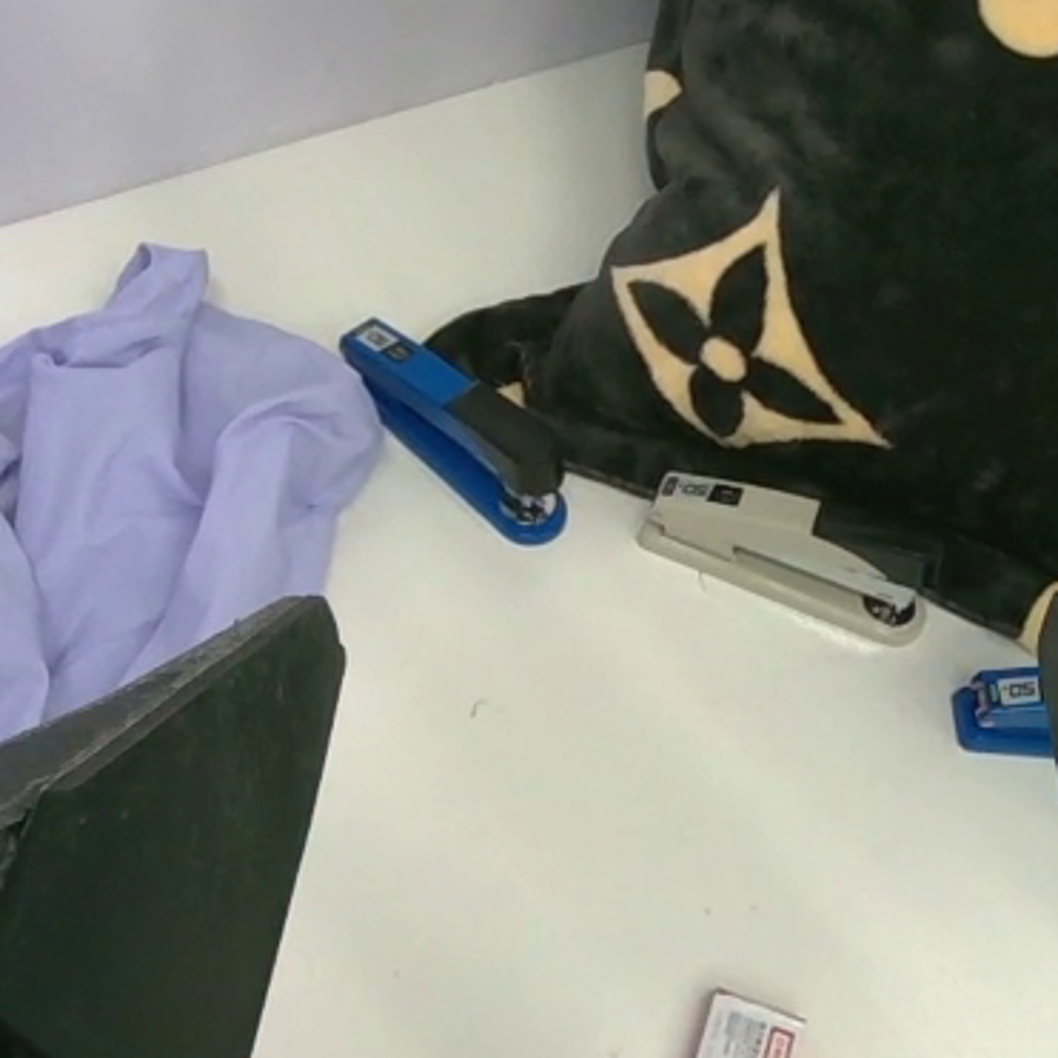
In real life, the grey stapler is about 5.6in long.
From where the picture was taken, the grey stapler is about 24.2in away.
